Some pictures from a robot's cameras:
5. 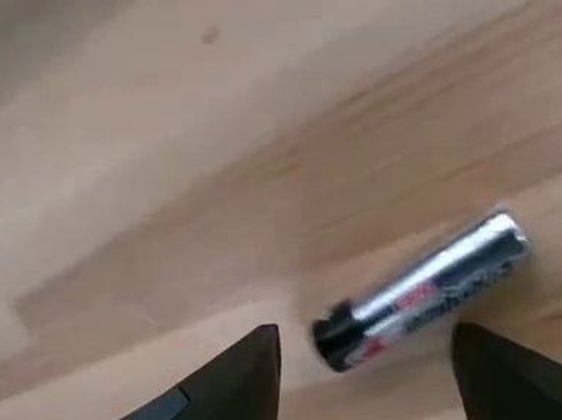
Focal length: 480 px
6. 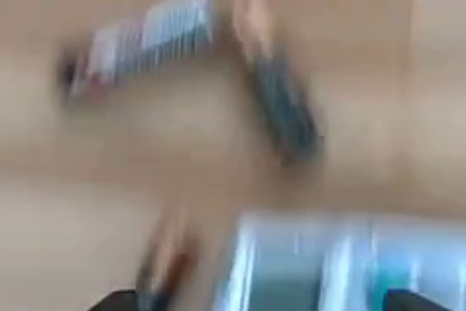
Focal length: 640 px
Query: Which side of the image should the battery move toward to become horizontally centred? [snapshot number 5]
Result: left
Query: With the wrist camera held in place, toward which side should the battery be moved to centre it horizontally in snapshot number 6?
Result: right
